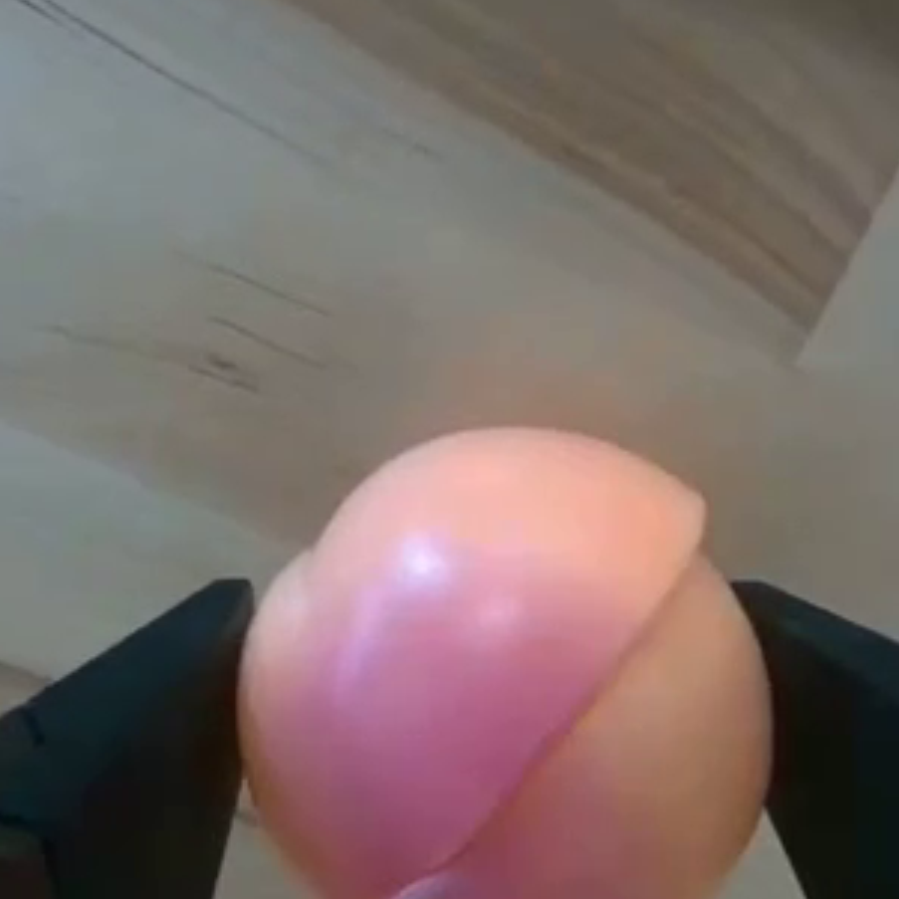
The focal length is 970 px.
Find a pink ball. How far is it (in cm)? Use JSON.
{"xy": [509, 703], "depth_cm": 8.1}
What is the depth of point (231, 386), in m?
0.128
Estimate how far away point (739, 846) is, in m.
0.090
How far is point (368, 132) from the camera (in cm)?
11.6
